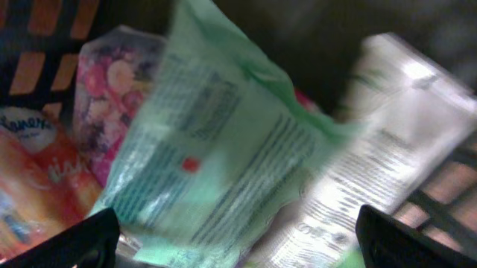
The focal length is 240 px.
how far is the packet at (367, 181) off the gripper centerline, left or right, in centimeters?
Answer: For the packet at (367, 181): 7.4cm right.
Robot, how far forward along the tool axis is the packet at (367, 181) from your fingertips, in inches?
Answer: It's 1.6in.
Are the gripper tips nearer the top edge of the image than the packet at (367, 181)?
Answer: No.
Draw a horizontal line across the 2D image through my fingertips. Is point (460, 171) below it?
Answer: No.
